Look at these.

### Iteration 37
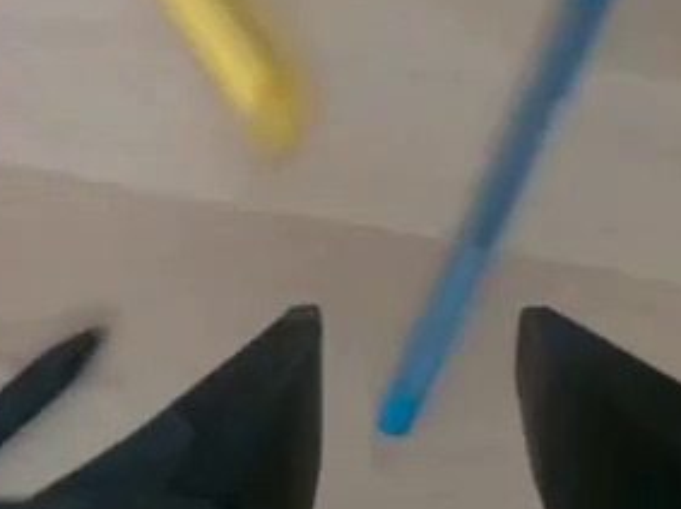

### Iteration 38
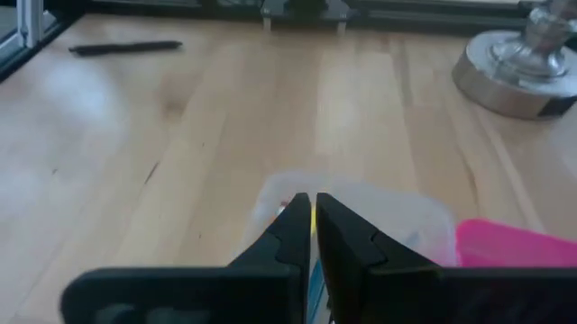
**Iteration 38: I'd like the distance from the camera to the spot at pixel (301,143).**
~0.289 m

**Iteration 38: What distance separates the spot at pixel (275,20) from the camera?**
~0.420 m

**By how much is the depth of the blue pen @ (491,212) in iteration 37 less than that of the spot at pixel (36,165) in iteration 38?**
0.090 m

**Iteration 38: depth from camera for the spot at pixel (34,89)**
~0.341 m

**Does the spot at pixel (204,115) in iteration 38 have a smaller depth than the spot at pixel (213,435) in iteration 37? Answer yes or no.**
No

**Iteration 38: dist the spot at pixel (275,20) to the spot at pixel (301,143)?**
~0.229 m

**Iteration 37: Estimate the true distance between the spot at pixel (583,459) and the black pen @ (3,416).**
~0.149 m

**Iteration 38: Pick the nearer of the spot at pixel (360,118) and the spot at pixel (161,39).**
The spot at pixel (360,118)

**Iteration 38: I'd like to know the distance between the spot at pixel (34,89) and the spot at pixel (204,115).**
~0.213 m

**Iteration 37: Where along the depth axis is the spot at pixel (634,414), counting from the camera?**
~0.072 m

